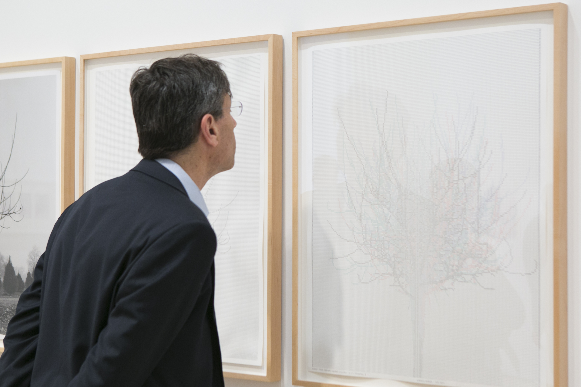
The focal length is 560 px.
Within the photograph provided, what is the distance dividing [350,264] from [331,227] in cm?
9

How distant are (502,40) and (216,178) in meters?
0.72

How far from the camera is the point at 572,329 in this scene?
1.12m

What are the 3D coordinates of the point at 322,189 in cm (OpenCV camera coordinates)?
(7, -1, 130)

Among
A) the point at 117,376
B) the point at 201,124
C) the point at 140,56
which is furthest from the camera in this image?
the point at 140,56

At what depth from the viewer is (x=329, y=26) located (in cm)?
134

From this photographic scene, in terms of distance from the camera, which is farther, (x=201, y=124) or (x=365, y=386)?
(x=365, y=386)

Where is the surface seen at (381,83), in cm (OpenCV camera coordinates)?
(20, -24, 125)

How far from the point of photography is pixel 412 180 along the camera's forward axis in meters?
1.22

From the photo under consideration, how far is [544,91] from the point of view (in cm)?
112

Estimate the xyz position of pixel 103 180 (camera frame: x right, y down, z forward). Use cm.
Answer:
(-51, -4, 153)

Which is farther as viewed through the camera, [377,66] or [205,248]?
[377,66]

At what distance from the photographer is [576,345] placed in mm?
1112

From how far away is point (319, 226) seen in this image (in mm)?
1305

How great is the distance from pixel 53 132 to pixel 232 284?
0.69m

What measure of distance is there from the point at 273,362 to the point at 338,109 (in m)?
0.62

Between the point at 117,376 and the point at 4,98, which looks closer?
the point at 117,376

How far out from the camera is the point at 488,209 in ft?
3.81

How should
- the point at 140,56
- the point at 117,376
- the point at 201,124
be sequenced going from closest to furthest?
the point at 117,376
the point at 201,124
the point at 140,56

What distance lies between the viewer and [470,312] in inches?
45.9

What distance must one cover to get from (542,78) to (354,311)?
2.06 ft

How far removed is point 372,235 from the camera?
4.11ft

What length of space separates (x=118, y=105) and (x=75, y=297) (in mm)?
708
